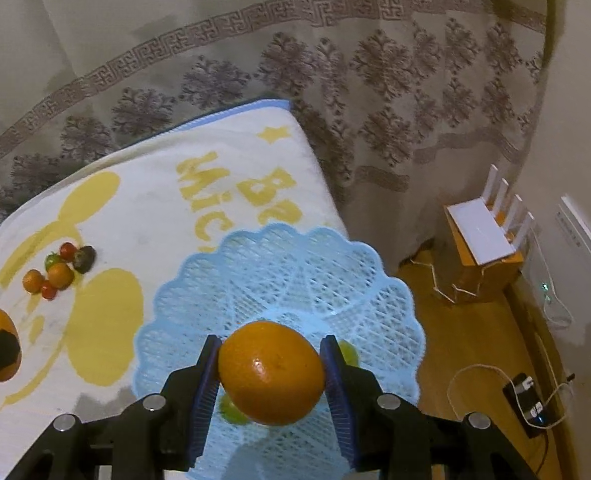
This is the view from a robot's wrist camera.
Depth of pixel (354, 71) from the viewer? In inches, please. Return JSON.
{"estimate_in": 20.2}
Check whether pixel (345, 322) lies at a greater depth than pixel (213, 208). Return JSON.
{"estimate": false}
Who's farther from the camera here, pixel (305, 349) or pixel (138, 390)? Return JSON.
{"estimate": "pixel (138, 390)"}
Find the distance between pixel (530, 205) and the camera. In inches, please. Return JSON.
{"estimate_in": 28.2}
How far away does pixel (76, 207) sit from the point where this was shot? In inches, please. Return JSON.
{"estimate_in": 18.1}
